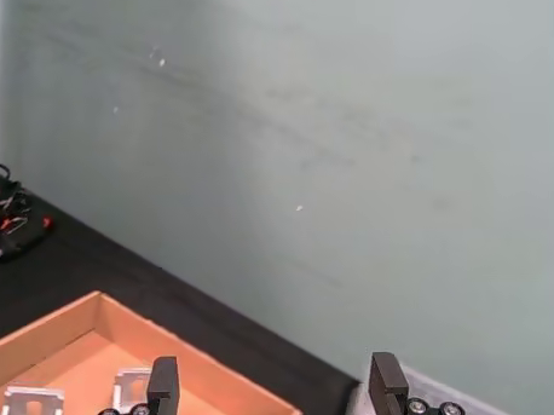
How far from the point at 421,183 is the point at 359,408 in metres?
0.38

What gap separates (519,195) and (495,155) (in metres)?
0.06

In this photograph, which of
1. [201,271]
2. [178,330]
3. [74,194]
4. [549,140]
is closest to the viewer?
[178,330]

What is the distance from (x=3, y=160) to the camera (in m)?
1.04

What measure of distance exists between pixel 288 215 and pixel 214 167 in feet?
0.50

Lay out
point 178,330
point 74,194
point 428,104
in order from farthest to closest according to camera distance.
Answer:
point 74,194
point 428,104
point 178,330

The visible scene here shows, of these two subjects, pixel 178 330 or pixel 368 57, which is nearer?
pixel 178 330

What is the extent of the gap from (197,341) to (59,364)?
0.423 feet

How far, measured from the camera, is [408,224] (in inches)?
27.14

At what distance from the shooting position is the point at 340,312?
2.512ft

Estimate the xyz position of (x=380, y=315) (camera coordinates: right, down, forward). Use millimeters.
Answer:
(156, 164, 737)

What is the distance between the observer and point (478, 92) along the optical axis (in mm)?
620

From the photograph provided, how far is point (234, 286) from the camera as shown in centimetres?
84.2

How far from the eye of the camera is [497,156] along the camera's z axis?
2.054ft

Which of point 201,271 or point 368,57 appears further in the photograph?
point 201,271

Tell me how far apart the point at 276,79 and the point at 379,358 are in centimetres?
62.2

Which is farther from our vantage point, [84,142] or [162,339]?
[84,142]

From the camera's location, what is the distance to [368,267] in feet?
2.39

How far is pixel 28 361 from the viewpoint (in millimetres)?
347

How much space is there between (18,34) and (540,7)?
2.991ft

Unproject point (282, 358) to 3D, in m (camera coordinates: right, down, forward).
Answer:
(0.005, 0.148, 0.468)

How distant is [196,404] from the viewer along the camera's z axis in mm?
377

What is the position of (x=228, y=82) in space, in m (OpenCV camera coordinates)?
(-0.079, -0.200, 0.763)
